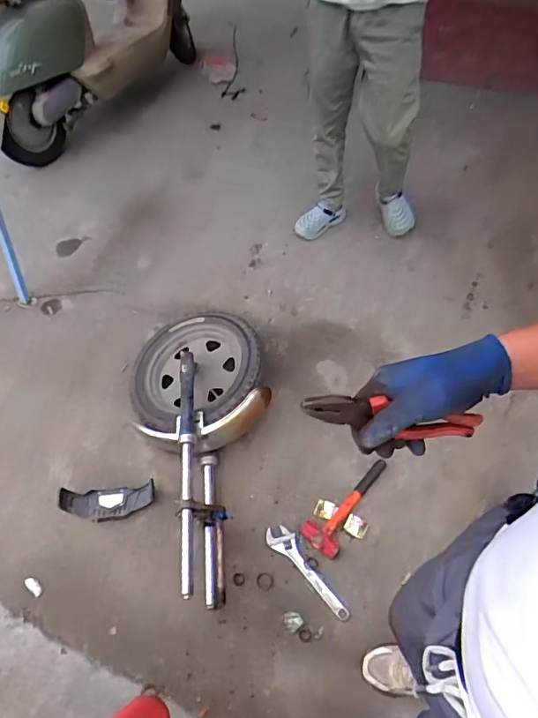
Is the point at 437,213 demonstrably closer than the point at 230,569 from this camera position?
No

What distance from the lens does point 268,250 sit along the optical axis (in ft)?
5.759

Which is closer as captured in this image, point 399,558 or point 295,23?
point 399,558

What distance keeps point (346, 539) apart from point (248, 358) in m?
0.541

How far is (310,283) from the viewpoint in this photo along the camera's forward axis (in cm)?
164.0

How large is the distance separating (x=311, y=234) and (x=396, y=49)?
679mm

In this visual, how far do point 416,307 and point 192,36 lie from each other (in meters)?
1.462

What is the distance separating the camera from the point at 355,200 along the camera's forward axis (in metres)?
1.673

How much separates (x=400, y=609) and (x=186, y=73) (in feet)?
6.491

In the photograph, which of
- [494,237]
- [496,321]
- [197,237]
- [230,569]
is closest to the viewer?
[230,569]

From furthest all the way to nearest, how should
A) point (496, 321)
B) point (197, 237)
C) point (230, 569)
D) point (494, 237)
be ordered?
point (197, 237) > point (494, 237) > point (496, 321) > point (230, 569)

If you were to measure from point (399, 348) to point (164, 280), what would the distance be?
0.814m

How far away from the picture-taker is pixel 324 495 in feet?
4.335

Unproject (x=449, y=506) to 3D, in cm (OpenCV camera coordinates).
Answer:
(46.2, 37.8, 127.0)

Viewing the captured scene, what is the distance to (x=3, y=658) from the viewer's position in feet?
3.608

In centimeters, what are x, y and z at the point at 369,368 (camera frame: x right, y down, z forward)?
(32.1, 2.9, 158.0)

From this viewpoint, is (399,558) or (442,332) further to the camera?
(442,332)

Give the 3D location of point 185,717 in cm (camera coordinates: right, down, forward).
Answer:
(-17.6, 75.8, 104.9)

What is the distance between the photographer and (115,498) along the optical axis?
131.6 centimetres

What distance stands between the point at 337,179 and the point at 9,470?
1.291 meters

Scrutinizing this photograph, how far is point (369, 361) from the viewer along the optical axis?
1578 mm

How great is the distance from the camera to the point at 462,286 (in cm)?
158.7

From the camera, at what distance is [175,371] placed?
149.6 centimetres
